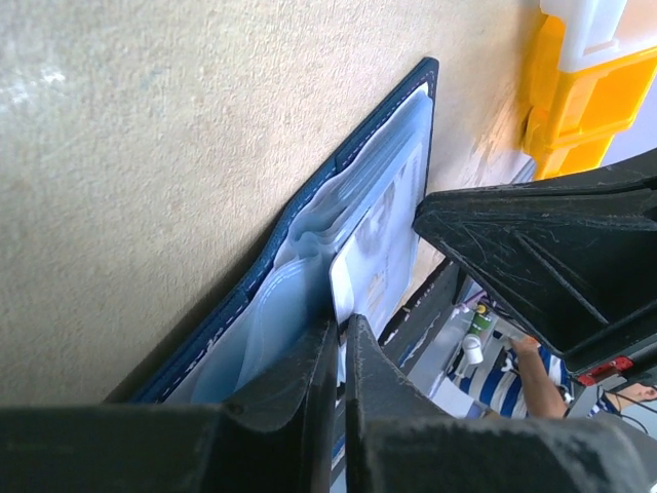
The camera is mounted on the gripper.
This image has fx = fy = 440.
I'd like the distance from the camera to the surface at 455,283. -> 42.9 centimeters.
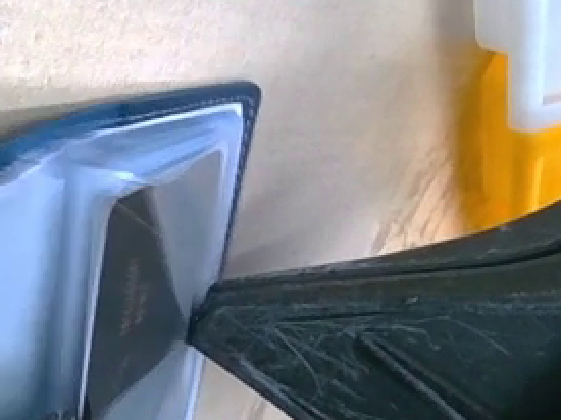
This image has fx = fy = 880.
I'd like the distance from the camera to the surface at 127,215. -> 15.7 centimeters.
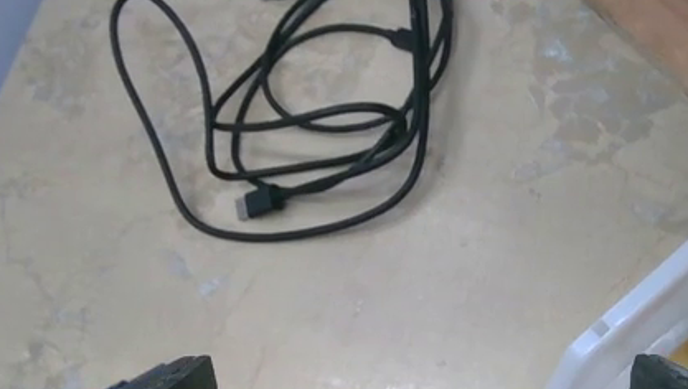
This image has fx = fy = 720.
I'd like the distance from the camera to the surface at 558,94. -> 46.7 centimeters.
